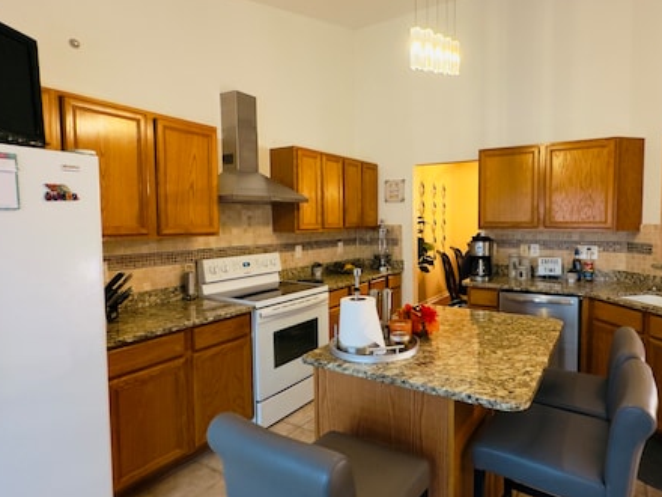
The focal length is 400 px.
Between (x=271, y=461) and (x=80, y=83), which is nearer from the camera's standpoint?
(x=271, y=461)

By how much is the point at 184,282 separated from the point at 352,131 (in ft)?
8.83

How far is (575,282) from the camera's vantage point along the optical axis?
3.26 metres

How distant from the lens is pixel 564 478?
124 centimetres

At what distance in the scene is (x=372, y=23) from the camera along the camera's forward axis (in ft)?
14.7

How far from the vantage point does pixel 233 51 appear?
357cm

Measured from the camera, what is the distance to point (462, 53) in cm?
394

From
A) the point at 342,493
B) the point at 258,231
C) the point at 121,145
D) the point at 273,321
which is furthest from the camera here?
the point at 258,231

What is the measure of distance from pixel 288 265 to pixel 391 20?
9.76 ft

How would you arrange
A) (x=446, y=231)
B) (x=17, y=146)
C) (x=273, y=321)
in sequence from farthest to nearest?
(x=446, y=231) > (x=273, y=321) > (x=17, y=146)

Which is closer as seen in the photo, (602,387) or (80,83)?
(602,387)

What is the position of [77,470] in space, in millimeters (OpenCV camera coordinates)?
(-1029, 921, 1840)

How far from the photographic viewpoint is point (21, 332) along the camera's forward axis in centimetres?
166

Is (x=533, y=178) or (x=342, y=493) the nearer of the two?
(x=342, y=493)

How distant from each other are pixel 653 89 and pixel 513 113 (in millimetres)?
1155

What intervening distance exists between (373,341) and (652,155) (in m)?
3.01

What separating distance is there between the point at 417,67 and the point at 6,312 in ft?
7.47

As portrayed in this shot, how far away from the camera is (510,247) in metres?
3.86

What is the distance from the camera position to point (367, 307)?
1.58m

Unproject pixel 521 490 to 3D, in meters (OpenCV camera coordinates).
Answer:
(0.79, 0.99, 1.55)

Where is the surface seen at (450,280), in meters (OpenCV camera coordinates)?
(1.80, 0.48, 5.68)

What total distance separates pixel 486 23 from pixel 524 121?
3.56ft

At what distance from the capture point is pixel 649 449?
2.33 metres
